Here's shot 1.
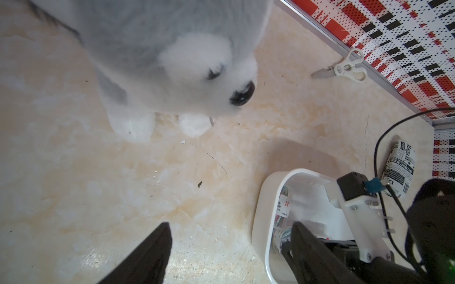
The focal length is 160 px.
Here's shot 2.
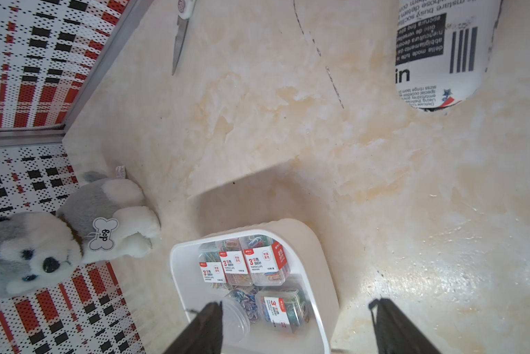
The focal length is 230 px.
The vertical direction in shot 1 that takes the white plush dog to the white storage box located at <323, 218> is down.
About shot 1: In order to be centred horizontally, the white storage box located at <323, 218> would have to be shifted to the left.
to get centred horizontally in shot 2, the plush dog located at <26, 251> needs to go right.
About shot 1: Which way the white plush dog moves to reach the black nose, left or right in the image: right.
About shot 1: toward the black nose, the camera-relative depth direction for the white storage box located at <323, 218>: closer
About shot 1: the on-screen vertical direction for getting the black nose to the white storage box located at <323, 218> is down
